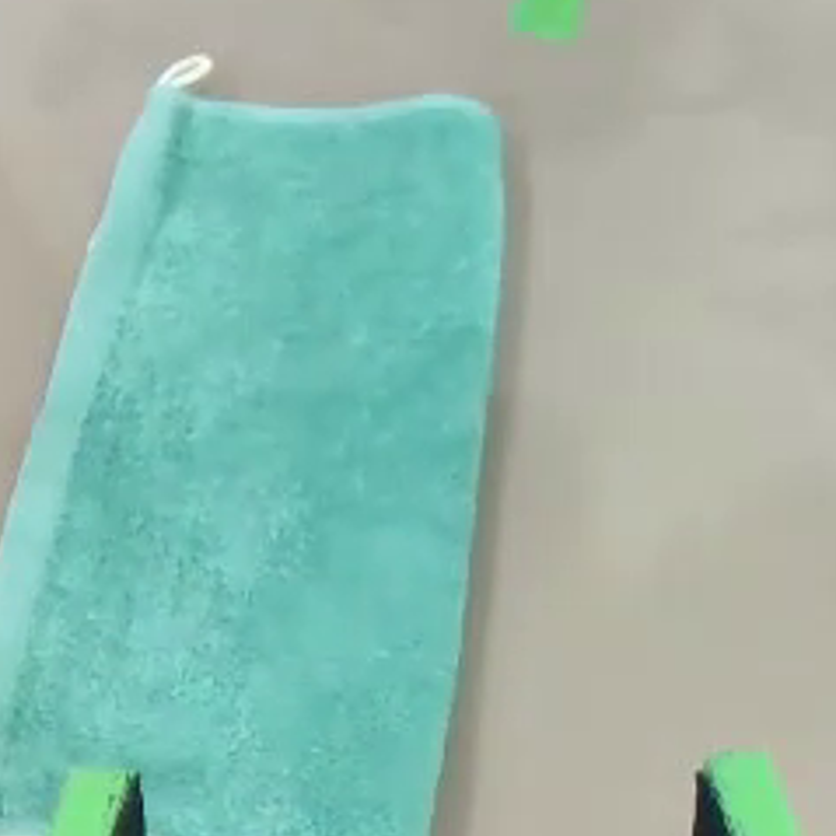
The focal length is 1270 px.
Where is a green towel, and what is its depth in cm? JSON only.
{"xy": [232, 557], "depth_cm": 46.7}
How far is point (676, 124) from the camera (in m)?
0.577
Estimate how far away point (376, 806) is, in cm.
41.6
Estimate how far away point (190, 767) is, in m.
0.428
